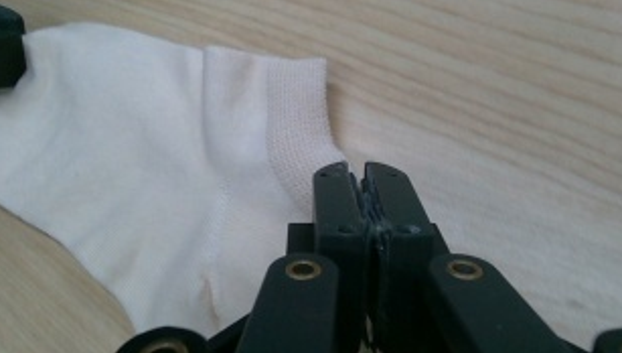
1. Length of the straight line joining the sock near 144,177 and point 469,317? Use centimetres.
~10.3 centimeters
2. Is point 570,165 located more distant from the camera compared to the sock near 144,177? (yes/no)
no
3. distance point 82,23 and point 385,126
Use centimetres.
~13.8 centimeters
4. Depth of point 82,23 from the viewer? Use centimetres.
~18.3 centimeters
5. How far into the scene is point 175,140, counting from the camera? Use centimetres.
~13.3 centimeters
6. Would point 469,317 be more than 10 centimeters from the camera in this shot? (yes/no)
no
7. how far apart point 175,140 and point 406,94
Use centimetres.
~7.0 centimeters
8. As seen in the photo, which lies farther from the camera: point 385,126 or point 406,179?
point 385,126
